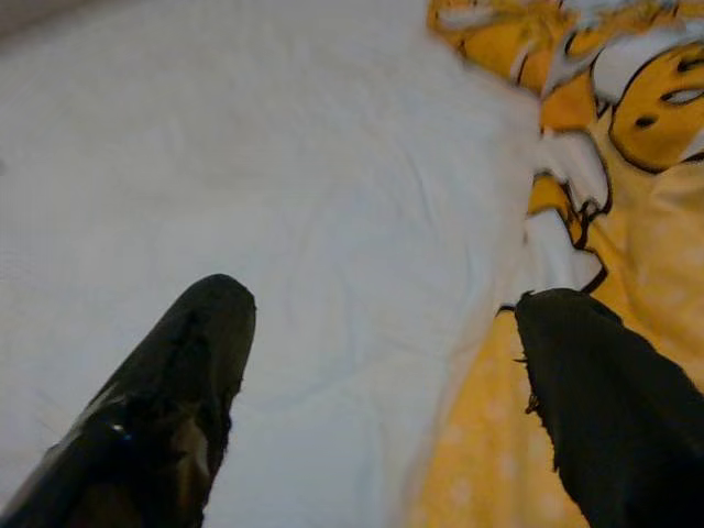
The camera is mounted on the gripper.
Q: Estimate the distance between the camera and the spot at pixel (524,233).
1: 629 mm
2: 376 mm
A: 2
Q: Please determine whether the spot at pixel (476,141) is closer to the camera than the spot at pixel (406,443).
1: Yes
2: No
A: 2
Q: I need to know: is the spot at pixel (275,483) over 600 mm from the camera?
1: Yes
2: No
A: 2
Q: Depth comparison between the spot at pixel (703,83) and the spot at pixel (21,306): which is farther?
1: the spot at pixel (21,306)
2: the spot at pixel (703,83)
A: 1
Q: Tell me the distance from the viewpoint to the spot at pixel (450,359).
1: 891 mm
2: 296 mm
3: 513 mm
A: 2
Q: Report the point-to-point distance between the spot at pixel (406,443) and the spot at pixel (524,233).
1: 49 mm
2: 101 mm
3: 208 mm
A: 3
